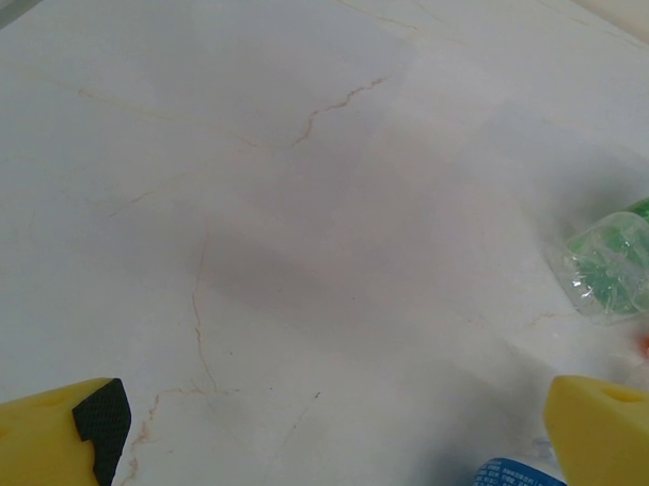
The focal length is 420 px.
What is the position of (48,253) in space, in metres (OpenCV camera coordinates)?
(-0.132, 0.005, 0.200)

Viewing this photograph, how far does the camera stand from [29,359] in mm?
181

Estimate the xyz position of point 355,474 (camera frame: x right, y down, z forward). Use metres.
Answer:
(0.015, 0.107, 0.193)

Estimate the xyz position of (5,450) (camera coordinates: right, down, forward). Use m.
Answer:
(-0.049, 0.032, 0.064)

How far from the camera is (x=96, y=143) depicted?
0.228 m

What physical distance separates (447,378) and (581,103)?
0.264 meters

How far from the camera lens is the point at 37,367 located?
181mm

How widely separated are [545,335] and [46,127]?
0.305 meters

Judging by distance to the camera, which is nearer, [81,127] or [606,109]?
[81,127]

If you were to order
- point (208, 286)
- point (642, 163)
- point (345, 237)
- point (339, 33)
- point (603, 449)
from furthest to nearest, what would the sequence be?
point (642, 163) > point (339, 33) > point (345, 237) > point (208, 286) > point (603, 449)

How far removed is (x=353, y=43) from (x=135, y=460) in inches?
11.36

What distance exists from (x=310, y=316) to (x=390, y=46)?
0.708 feet

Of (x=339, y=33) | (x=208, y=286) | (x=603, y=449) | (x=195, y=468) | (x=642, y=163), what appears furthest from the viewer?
(x=642, y=163)

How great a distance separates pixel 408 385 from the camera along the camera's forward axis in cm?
21.5

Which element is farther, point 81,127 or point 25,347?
point 81,127

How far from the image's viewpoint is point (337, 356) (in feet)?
0.697

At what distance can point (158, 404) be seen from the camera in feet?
0.610

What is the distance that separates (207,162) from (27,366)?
13.0cm

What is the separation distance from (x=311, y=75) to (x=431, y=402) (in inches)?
8.54

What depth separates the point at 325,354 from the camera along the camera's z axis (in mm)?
212

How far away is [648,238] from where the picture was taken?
0.221 metres

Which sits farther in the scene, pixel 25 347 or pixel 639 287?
pixel 639 287

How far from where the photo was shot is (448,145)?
286 mm
